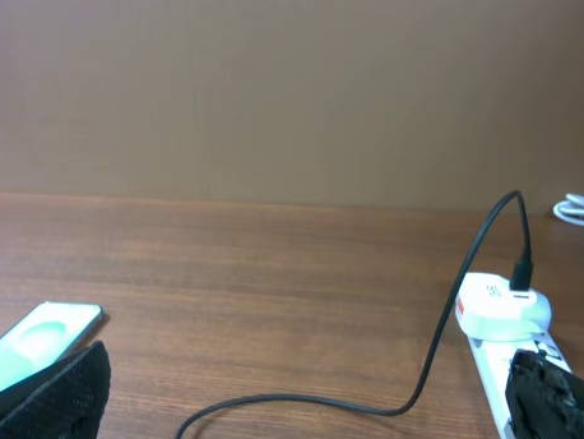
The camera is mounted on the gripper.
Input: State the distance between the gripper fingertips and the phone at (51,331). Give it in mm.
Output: I estimate 363 millimeters.
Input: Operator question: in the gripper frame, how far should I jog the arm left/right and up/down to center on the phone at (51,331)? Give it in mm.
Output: Move the gripper 232 millimeters to the left and 174 millimeters down.
